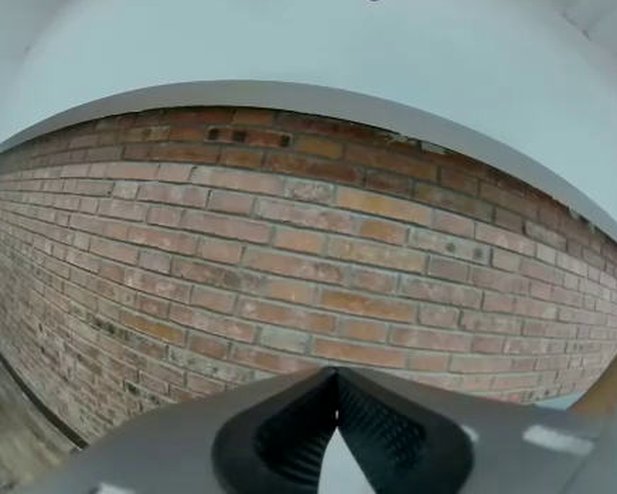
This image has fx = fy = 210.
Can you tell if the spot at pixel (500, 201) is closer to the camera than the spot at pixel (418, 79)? no
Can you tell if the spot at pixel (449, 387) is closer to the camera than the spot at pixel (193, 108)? yes
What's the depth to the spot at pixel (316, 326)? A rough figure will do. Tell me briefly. About 46 cm from the camera.
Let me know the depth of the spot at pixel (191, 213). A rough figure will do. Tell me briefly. Depth: 50 cm.
